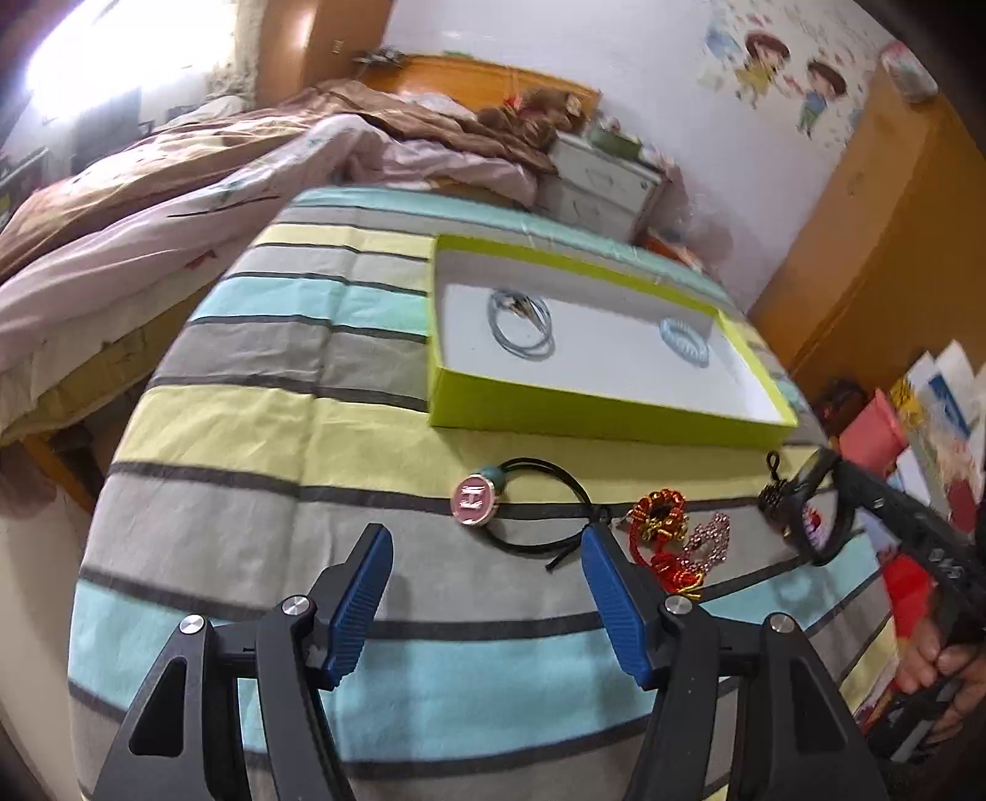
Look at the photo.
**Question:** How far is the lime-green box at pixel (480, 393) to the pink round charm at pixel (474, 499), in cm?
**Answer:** 4.4 cm.

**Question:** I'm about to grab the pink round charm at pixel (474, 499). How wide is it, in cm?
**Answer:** 1.8 cm.

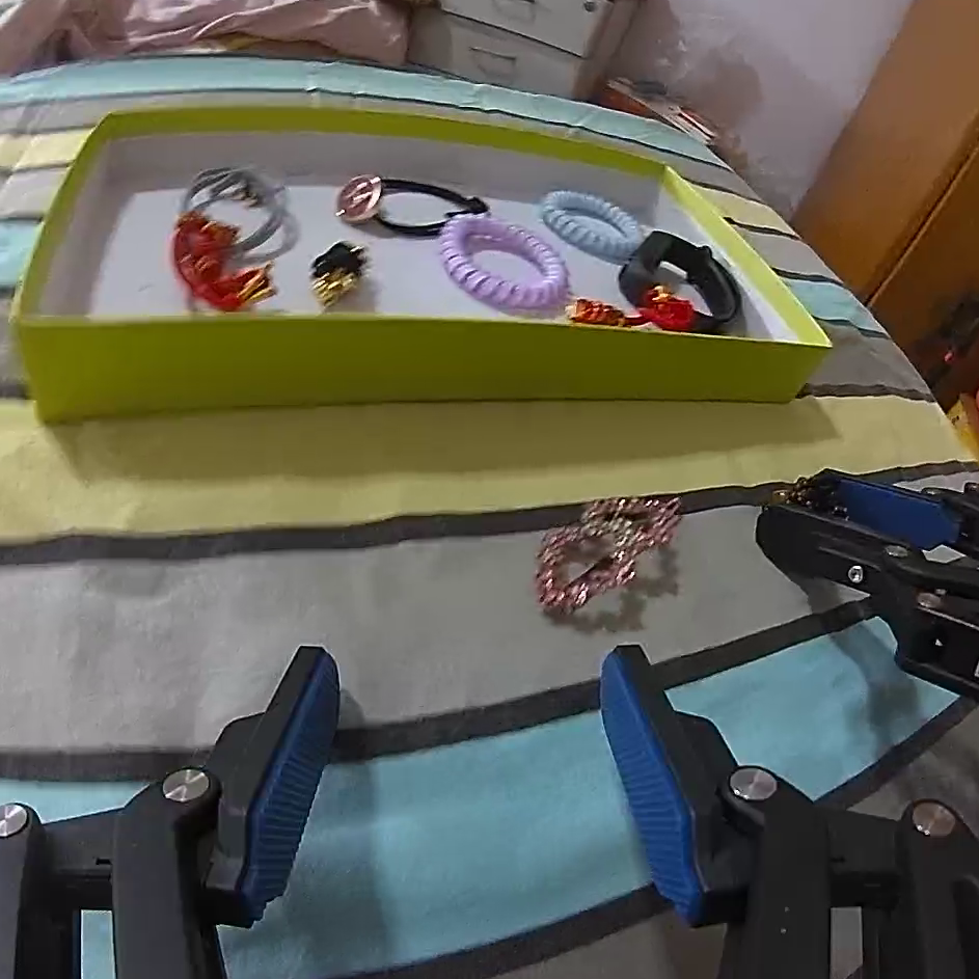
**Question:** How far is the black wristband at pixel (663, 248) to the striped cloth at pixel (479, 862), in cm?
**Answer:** 25.0 cm.

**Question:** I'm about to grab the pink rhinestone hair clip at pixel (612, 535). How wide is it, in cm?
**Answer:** 2.4 cm.

